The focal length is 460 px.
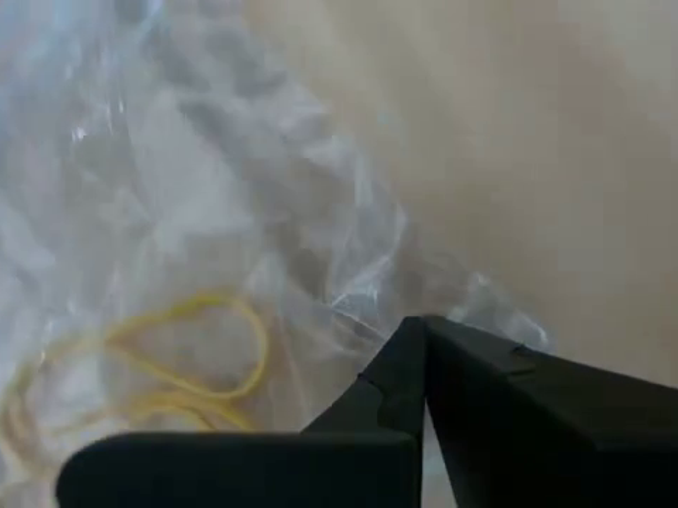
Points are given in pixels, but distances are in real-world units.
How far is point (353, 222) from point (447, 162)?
0.080 feet

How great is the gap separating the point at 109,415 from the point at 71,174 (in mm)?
59

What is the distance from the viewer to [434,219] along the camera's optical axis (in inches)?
3.69

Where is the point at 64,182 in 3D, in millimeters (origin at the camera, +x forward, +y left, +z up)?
(115, 65, 17)

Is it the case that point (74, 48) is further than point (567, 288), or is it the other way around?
point (74, 48)

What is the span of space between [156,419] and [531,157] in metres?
0.105

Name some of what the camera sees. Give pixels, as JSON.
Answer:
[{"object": "clear plastic bag", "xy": [137, 184]}]

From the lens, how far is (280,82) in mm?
104

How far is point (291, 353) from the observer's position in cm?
10.6

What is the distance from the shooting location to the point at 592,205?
8.6cm

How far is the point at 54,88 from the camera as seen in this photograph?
0.372 feet

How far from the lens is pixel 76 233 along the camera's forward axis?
115mm

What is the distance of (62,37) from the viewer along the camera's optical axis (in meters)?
0.112

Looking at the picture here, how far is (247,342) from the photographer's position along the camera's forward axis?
0.355ft

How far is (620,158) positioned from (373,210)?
5.1 cm

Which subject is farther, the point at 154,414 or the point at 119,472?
the point at 154,414

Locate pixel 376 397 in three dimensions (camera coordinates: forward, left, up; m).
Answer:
(0.061, -0.005, -0.019)

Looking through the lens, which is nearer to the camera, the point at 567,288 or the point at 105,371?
the point at 567,288
